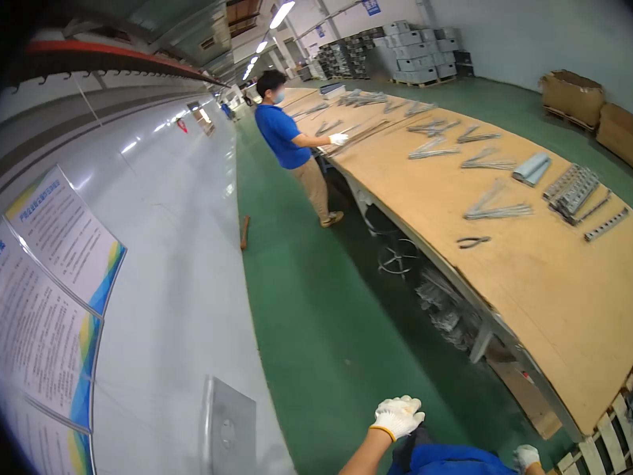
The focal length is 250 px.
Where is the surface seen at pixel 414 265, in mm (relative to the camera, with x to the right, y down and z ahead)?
(659, 184, 1543)

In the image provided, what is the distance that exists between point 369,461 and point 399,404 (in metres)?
0.152

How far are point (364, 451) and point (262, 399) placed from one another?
119.3 cm

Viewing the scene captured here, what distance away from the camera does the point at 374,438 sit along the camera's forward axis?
355mm

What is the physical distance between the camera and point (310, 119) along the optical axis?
2466mm

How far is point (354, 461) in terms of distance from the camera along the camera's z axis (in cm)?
32.8

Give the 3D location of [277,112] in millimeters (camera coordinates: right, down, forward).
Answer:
(-293, -884, 1562)

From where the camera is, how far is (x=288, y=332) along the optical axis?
1.702m

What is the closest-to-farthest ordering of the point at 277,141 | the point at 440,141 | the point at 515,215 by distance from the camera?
1. the point at 515,215
2. the point at 440,141
3. the point at 277,141

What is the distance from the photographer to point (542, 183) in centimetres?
75.8

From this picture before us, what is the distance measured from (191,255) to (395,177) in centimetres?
140.2

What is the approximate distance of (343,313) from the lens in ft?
5.352

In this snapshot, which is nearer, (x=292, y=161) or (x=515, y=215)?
(x=515, y=215)

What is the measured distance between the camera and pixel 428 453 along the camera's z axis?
1.217 feet

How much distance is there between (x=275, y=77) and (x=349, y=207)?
141.3 cm

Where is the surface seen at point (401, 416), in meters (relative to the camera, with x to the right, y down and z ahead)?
(0.170, 0.373, 0.386)

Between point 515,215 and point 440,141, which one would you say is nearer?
point 515,215

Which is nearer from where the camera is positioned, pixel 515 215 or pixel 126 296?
pixel 515 215

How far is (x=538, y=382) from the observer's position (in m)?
0.411

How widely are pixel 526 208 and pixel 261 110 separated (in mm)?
1730

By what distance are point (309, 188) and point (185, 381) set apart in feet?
5.411

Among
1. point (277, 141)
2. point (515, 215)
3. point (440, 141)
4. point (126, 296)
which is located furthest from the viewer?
point (277, 141)

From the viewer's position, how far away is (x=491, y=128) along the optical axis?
3.695ft
